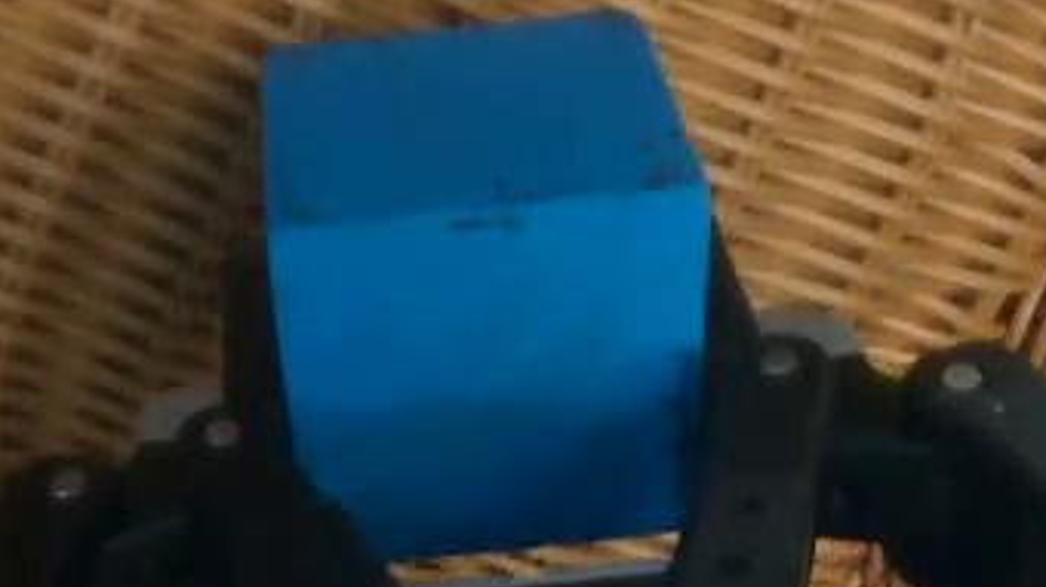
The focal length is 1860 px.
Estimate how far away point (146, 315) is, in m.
0.30
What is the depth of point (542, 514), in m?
0.20
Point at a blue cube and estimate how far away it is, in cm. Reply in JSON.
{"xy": [438, 256], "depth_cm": 18.3}
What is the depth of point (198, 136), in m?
0.28
